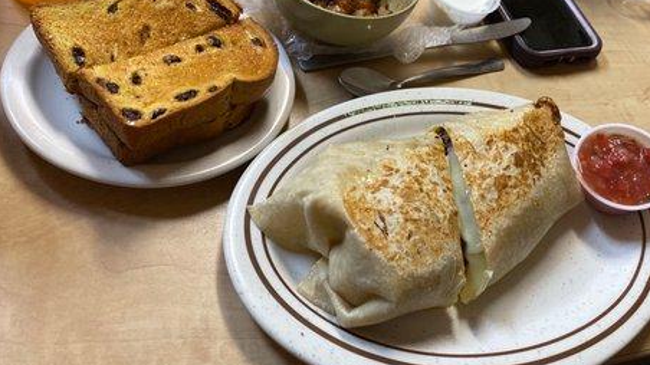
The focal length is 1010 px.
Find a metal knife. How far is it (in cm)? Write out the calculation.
Position in the image: (435, 43)
Endpoints: (299, 66), (529, 20)
Apparent span = √((529 − 299)² + (66 − 20)²) = 235 px
Real span ≈ 20.3 cm
Depth = focal length × real span ÷ apparent span = 1010 × 20.3 ÷ 235 = 87.2 cm
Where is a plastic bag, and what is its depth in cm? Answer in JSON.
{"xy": [268, 13], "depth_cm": 83.5}
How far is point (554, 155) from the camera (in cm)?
74.8
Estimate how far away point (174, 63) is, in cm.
72.5
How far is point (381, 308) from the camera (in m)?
0.644
